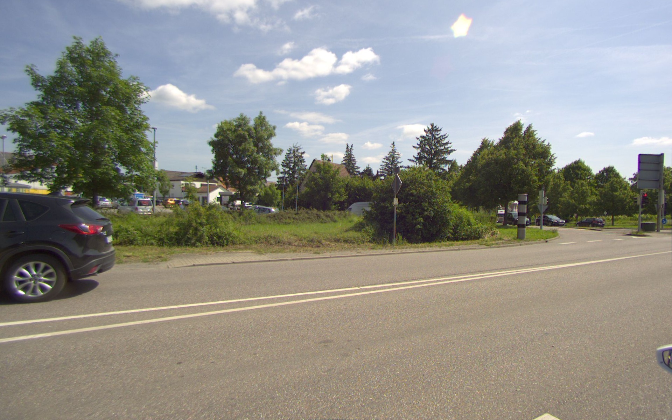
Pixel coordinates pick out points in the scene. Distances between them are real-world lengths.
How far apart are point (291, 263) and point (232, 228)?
281 inches

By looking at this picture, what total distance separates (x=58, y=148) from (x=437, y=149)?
57.7 meters

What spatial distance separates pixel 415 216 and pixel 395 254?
28.7ft

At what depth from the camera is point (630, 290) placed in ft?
22.1

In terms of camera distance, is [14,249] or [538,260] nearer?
[14,249]

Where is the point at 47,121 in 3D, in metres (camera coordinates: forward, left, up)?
(16.43, 13.88, 4.16)

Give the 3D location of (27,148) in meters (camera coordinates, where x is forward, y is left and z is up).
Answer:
(16.57, 14.96, 2.94)

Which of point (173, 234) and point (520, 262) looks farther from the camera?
point (173, 234)

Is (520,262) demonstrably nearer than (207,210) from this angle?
Yes

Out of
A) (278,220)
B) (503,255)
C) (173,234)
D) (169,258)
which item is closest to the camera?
(169,258)

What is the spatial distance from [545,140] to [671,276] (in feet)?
90.7

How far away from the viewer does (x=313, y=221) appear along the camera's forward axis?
29.0 metres

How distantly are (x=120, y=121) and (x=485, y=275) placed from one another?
1994cm

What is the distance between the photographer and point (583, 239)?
61.3 ft

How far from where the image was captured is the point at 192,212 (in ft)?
45.3

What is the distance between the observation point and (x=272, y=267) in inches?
331

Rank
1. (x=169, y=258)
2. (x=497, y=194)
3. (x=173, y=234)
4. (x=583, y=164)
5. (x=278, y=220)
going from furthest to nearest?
(x=583, y=164) > (x=497, y=194) > (x=278, y=220) > (x=173, y=234) > (x=169, y=258)

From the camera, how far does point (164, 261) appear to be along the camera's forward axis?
9061 millimetres

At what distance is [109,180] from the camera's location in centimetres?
1825

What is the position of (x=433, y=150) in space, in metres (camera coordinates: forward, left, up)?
(64.04, -17.60, 11.08)

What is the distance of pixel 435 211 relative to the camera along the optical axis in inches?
792

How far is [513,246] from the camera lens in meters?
14.5

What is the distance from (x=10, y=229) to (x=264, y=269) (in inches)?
178
